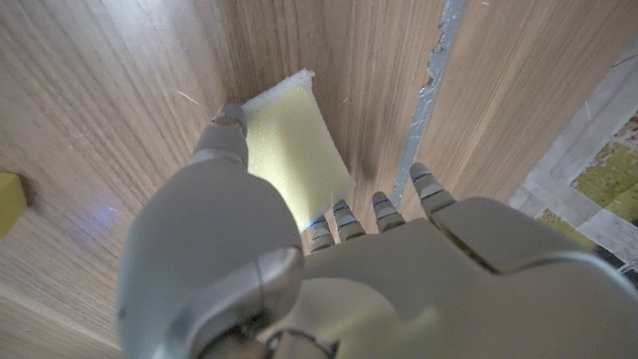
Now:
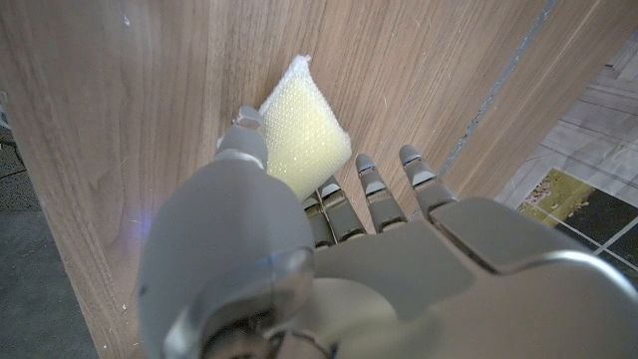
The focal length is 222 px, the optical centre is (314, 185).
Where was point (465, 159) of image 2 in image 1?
[452, 114]
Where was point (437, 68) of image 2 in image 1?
out of view
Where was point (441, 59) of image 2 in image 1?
out of view
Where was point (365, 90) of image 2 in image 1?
[125, 102]
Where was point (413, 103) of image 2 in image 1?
[258, 79]
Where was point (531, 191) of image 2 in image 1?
[627, 122]
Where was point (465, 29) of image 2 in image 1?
out of view
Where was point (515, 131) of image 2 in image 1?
[565, 25]
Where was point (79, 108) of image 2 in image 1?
out of view
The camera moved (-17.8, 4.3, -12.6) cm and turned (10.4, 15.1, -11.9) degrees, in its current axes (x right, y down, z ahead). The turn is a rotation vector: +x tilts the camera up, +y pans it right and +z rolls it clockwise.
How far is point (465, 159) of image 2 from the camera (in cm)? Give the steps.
Match in image 1: (452, 114)
Lens distortion: small
Corrected for the turn = (452, 114) rotated by (-10.4, -15.1, 11.9) degrees = (384, 182)
Parallax in x = 384 - 465 = -81 px
Pixels from centre = 384 - 314 = 70 px
Depth = (focal length · move right - pixels from centre · move ahead) / parallax = (222 · (-17.8) - 70 · (-12.6)) / (-81) = (-3951.6 - (-882)) / (-81) = -3069.6 / (-81) = 37.9 cm
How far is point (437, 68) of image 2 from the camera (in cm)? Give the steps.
Match in image 1: out of view, so can't triangulate
Estimated depth ≈ 24.9 cm
